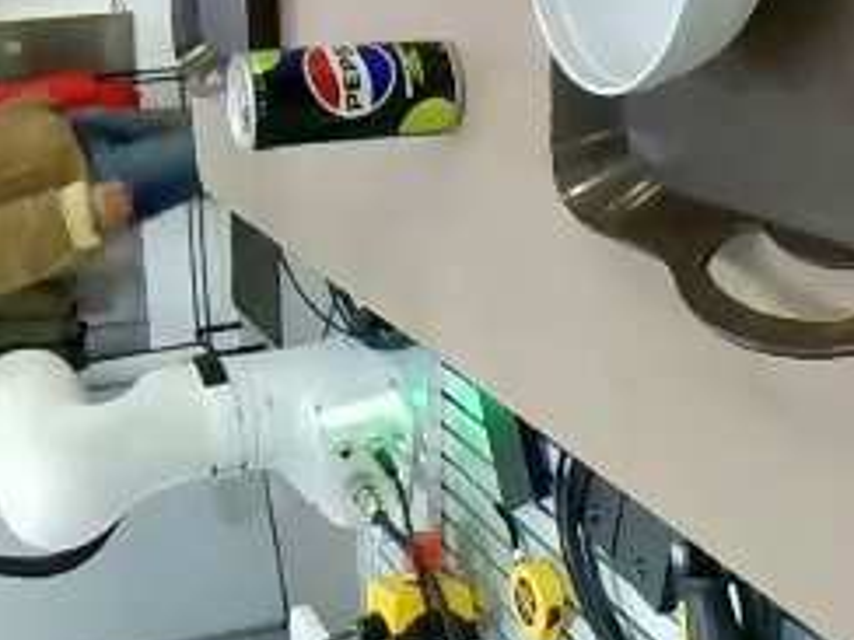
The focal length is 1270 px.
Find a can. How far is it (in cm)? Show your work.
Position in the image: (327, 92)
Endpoints: (228, 102), (461, 83)
Size in the image = sqrt((461 - 228)^2 + (102 - 83)^2) = 234 px
Actual size ≈ 12.1 cm
Distance = focal length * actual size / size in the image = 1270 * 12.1 / 234 = 65.7 cm
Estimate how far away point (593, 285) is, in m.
0.553
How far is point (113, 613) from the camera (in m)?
4.967
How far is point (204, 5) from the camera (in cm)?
113.8
